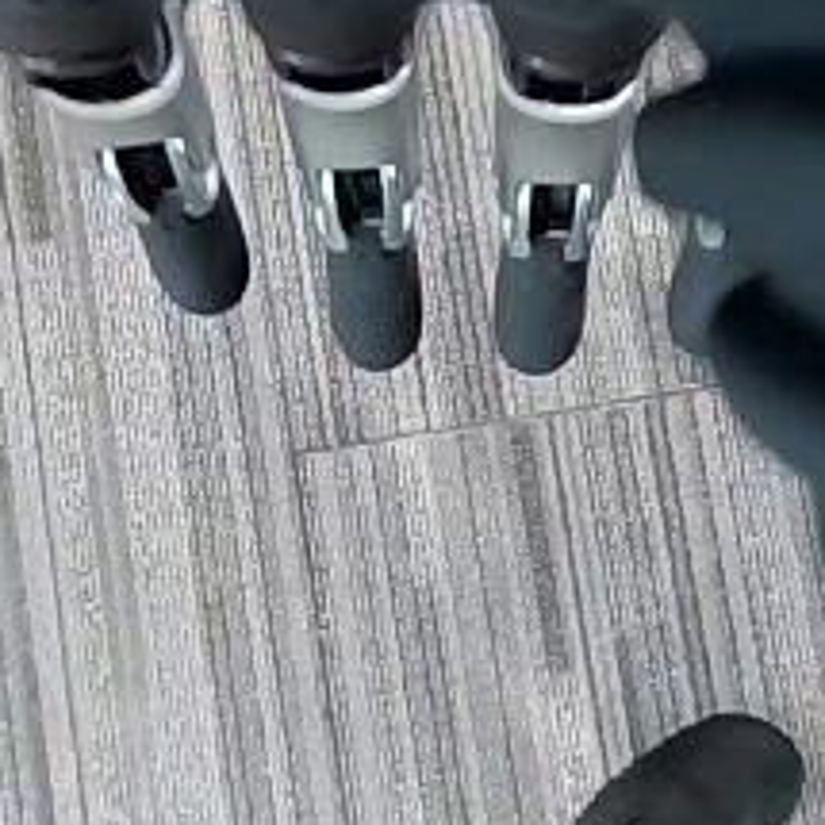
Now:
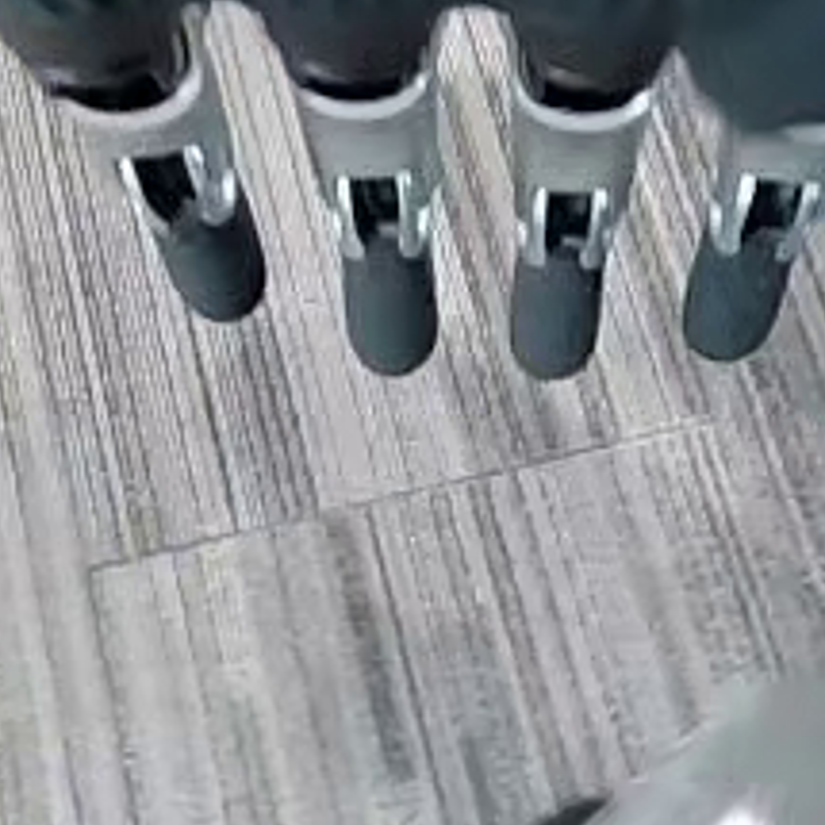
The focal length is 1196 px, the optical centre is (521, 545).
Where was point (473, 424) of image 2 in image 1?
[655, 344]
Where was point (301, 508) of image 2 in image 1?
[488, 412]
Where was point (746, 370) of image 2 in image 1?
out of view
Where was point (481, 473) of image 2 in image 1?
[659, 393]
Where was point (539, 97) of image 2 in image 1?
on the gripper
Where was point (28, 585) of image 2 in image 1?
[240, 462]
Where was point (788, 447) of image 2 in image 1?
out of view
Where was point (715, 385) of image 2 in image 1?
out of view
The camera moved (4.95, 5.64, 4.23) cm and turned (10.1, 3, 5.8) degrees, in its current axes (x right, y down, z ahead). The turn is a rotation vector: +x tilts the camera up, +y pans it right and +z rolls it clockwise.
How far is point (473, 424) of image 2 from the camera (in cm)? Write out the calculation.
In image 1: (655, 344)
Lens distortion: small
Without the rotation = (655, 344) rotated by (-10.1, -3, -5.8) degrees = (580, 548)
Shift in y = 548 - 424 = 124 px
Pixels from centre = 548 - 545 = 3 px
Depth = (focal length × move down - pixels from centre × move ahead) / shift = (1196 × 5.64 - 3 × 4.23) / 124 = (6745.44 - 12.69) / 124 = 6732.75 / 124 = 54.3 cm
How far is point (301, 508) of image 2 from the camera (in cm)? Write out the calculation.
In image 1: (488, 412)
Lens distortion: small
Without the rotation = (488, 412) rotated by (-10.1, -3, -5.8) degrees = (423, 630)
Shift in x = 423 - 301 = 122 px
Pixels from centre = 423 - 521 = -98 px
Depth = (focal length × move right - pixels from centre × move ahead) / shift = (1196 × 4.95 - (-98) × 4.23) / 122 = (5920.2 - (-414.54)) / 122 = 6334.74 / 122 = 51.9 cm
